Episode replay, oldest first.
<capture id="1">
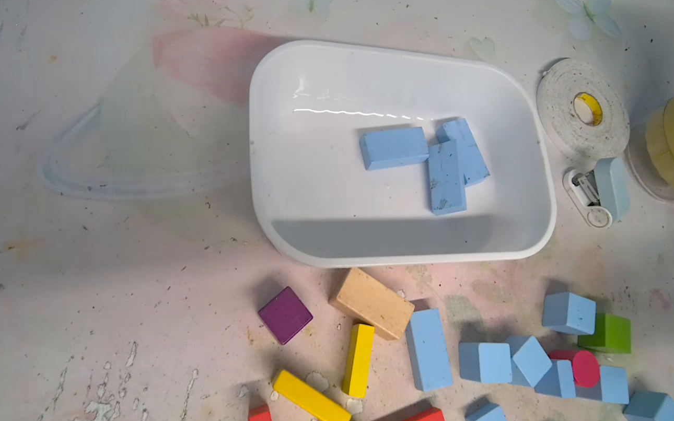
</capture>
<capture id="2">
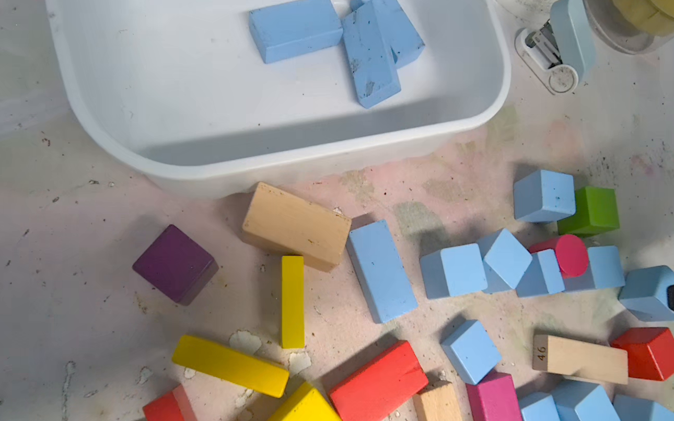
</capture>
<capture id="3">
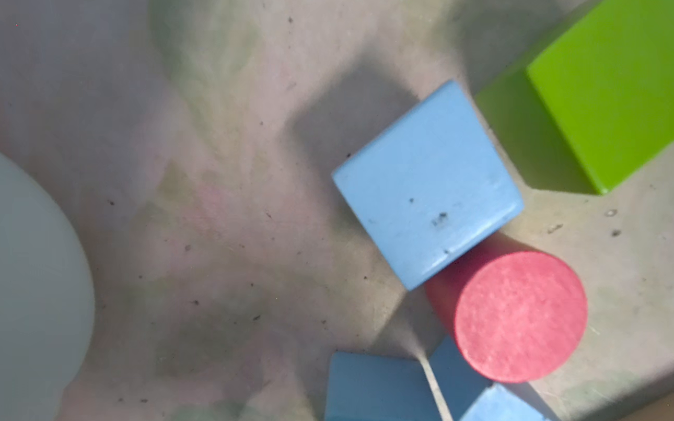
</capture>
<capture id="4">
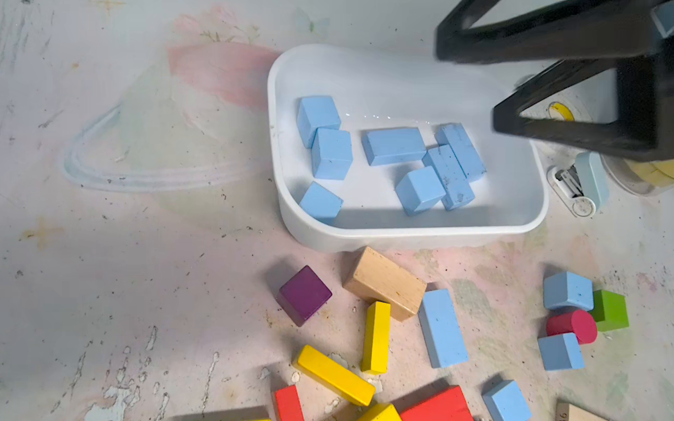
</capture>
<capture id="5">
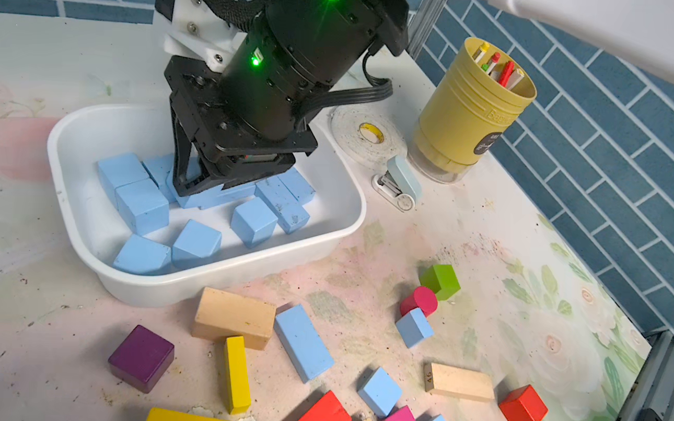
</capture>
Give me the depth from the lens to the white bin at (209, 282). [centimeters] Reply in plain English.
In this image, the depth of the white bin at (209, 282) is roughly 27.9 cm.
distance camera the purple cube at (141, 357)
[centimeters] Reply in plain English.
From the lens, the purple cube at (141, 357) is about 23.6 cm away.
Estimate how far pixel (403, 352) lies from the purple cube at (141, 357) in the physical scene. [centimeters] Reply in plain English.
Straight-line distance, the purple cube at (141, 357) to pixel (403, 352): 23.3 cm.
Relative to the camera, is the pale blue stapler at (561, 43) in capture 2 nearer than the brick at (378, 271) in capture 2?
No.
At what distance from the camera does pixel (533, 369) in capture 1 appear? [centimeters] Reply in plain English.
Pixel (533, 369) in capture 1 is at a depth of 27.6 cm.
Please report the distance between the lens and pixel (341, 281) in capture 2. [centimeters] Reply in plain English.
The distance from the camera to pixel (341, 281) in capture 2 is 23.3 cm.
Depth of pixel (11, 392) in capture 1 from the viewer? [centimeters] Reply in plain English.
Pixel (11, 392) in capture 1 sits 22.8 cm from the camera.
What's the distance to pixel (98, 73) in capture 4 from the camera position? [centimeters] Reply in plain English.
In camera coordinates, pixel (98, 73) in capture 4 has a depth of 32.5 cm.
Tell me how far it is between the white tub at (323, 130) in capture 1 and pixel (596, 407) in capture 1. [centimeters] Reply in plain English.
The direct distance between the white tub at (323, 130) in capture 1 and pixel (596, 407) in capture 1 works out to 35.9 cm.
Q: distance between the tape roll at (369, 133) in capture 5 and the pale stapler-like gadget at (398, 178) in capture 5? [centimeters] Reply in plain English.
A string stretched from the tape roll at (369, 133) in capture 5 to the pale stapler-like gadget at (398, 178) in capture 5 would measure 11.5 cm.
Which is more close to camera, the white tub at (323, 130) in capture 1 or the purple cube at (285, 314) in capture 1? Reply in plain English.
Looking at the white tub at (323, 130) in capture 1 and the purple cube at (285, 314) in capture 1, the camera sits closer to the purple cube.
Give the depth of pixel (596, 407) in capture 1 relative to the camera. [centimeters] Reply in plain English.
Pixel (596, 407) in capture 1 appears at a camera distance of 31.0 cm.
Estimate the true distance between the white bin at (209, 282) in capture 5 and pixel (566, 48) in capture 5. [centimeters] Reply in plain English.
A string stretched from the white bin at (209, 282) in capture 5 to pixel (566, 48) in capture 5 would measure 67.7 cm.
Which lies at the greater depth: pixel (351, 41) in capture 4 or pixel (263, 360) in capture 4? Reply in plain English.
Of pixel (351, 41) in capture 4 and pixel (263, 360) in capture 4, the camera is farther from pixel (351, 41) in capture 4.
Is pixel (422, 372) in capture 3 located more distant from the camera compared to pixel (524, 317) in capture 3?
Yes.
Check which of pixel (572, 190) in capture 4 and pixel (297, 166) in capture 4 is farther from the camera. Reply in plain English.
Looking at pixel (572, 190) in capture 4 and pixel (297, 166) in capture 4, the one further back is pixel (572, 190) in capture 4.
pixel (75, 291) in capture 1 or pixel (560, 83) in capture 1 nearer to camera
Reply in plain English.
Looking at pixel (75, 291) in capture 1 and pixel (560, 83) in capture 1, the camera sits closer to pixel (75, 291) in capture 1.
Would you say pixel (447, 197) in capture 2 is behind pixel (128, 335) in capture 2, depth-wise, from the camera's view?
Yes.
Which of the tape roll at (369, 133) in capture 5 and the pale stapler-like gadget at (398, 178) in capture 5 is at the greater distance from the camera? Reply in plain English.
For the tape roll at (369, 133) in capture 5 versus the pale stapler-like gadget at (398, 178) in capture 5, the deeper object is the tape roll.
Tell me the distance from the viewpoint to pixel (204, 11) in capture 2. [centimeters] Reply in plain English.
The photo places pixel (204, 11) in capture 2 at a depth of 25.8 cm.
